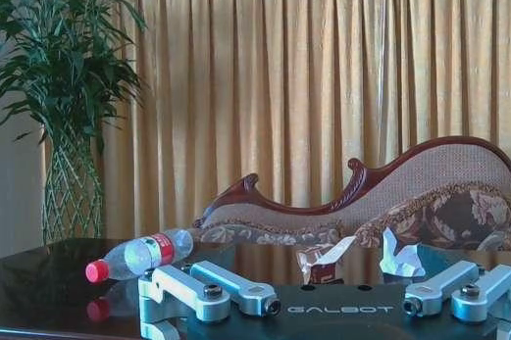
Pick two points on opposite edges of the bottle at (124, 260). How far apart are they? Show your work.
True size ≈ 20.7 cm
Edges: (86, 274), (193, 238)
Apparent size = √((193 - 86)² + (274 - 238)²) = 113 px
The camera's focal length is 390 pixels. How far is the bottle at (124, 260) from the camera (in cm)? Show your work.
Distance = focal length × true size / apparent size = 390 × 20.7 / 113 = 71.4 cm
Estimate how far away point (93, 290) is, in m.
0.607
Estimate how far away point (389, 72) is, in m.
2.486
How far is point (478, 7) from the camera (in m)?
2.423
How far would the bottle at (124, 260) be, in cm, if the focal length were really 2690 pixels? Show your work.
Distance = focal length × true size / apparent size = 2690 × 20.7 / 113 = 492.8 cm
